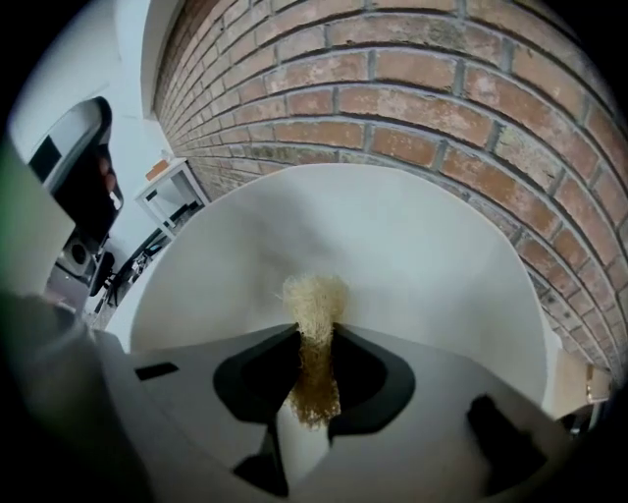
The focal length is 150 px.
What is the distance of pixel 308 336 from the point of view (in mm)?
98

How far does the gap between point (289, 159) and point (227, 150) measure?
393mm

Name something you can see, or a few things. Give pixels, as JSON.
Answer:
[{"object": "pale grey round pan", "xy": [421, 245]}]

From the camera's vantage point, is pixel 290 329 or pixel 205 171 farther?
pixel 205 171

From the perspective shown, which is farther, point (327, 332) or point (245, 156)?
point (245, 156)

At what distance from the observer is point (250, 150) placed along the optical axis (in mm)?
422

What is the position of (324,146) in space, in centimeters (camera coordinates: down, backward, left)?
(-21.9, -27.2, -1.7)

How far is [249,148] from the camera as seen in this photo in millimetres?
418

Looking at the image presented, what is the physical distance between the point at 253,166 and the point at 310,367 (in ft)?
1.964

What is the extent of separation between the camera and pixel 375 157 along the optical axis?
23.0 cm

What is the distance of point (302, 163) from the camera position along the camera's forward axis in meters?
0.340

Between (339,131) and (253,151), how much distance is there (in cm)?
33.0

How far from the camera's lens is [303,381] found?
0.299 ft

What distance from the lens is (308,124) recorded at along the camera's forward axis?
0.252 metres

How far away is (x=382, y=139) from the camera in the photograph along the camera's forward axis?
19.9 centimetres

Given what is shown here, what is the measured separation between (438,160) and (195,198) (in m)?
2.738

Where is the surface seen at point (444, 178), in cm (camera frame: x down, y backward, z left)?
(-11.6, -17.6, -20.4)

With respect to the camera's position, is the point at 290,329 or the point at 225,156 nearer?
the point at 290,329
